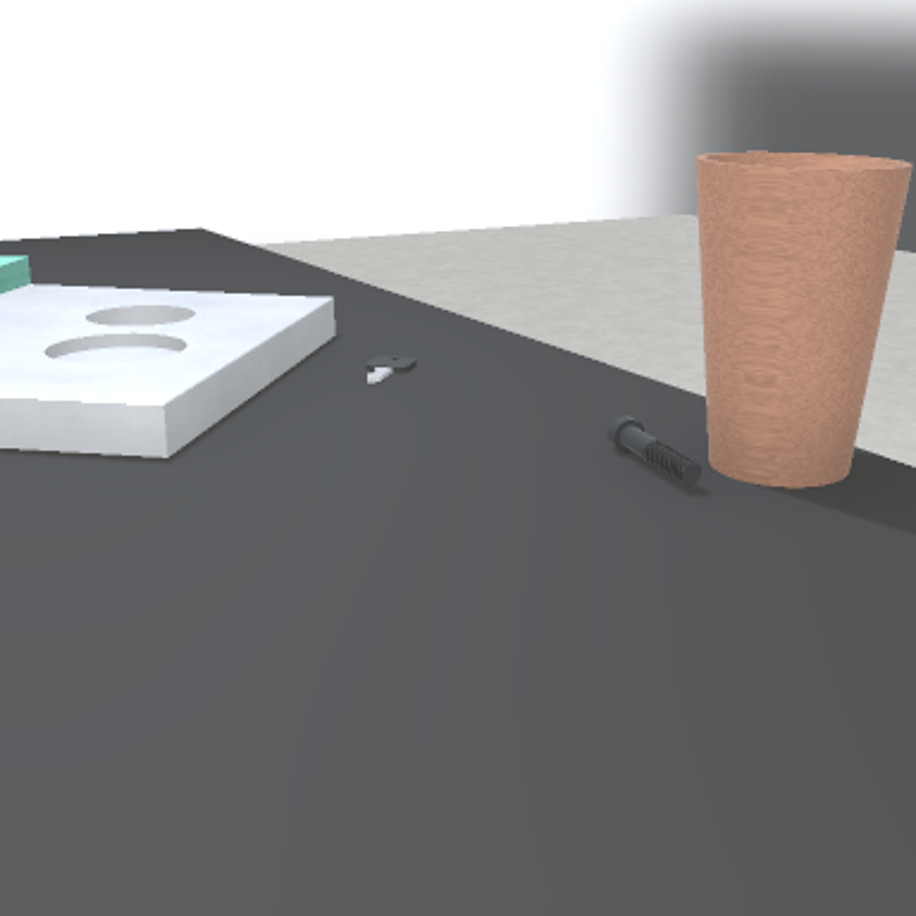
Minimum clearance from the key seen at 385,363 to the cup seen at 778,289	160 mm
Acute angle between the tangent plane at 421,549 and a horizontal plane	0 degrees
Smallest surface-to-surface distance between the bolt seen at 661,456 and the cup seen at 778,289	14 mm
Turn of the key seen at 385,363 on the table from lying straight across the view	75 degrees
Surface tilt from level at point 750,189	84 degrees
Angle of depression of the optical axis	18 degrees
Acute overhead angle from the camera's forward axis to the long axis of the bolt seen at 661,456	19 degrees
